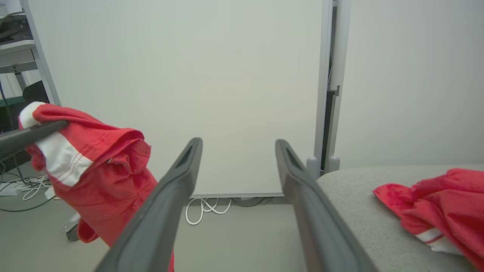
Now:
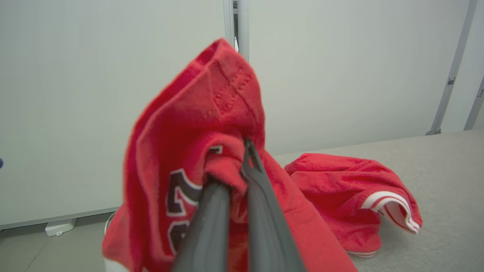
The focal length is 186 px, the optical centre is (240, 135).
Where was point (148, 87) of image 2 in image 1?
[237, 85]
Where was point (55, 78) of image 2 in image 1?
[161, 76]
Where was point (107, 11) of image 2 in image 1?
[209, 13]
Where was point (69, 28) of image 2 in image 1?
[176, 31]
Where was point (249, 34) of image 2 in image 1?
[347, 28]
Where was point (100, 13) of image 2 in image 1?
[202, 16]
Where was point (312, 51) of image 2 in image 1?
[422, 46]
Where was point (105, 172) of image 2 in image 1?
hidden
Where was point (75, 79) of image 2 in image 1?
[177, 77]
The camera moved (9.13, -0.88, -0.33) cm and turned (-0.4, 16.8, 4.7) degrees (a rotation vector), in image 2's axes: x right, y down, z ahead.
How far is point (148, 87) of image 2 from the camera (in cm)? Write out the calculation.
Same point in image 1: (237, 85)
Lens distortion: small
Corrected for the turn = (237, 85) rotated by (0.4, -16.8, -4.7) degrees = (176, 84)
Parallax in x = 176 - 148 = 28 px
Pixels from centre = 176 - 240 = -64 px
Depth = (focal length * move right - pixels from centre * move ahead) / parallax = (186 * 9.13 - (-64) * (-0.33)) / 28 = (1698.18 - 21.12) / 28 = 1677.06 / 28 = 59.9 cm
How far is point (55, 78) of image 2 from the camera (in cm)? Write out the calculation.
Same point in image 1: (161, 76)
Lens distortion: too large to triangulate
Estimated depth: about 52.1 cm
